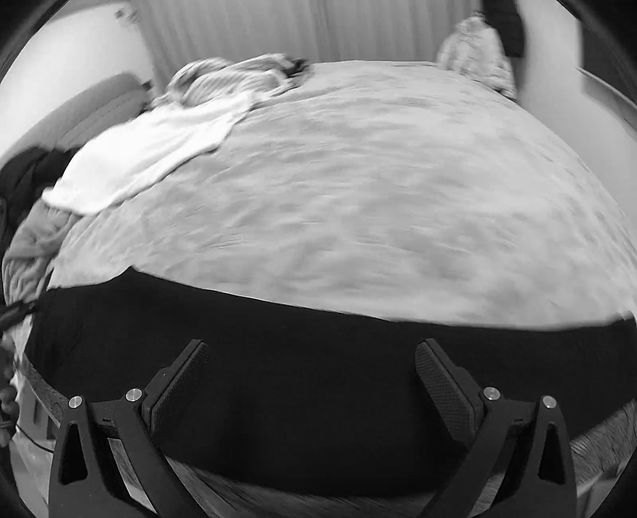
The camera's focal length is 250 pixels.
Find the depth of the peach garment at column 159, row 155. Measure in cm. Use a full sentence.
Looking through the camera, the peach garment at column 159, row 155 is about 44.1 centimeters away.
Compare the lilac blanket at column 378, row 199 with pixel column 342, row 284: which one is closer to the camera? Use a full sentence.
Looking at the lilac blanket at column 378, row 199 and pixel column 342, row 284, the camera sits closer to pixel column 342, row 284.
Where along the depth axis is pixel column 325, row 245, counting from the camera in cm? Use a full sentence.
Pixel column 325, row 245 sits 20.9 centimeters from the camera.
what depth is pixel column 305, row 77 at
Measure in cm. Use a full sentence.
Pixel column 305, row 77 has a depth from the camera of 73.4 centimeters.
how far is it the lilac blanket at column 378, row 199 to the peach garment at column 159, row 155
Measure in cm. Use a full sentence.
The distance from the lilac blanket at column 378, row 199 to the peach garment at column 159, row 155 is 51.1 centimeters.
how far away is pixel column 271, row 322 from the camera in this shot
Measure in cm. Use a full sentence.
The depth at pixel column 271, row 322 is 16.1 centimeters.
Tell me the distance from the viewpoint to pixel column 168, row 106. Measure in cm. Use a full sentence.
Pixel column 168, row 106 lies at roughly 61.9 centimeters from the camera.
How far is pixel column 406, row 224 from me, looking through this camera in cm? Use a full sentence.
Pixel column 406, row 224 sits 21.2 centimeters from the camera.
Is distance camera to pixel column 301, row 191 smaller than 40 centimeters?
Yes.
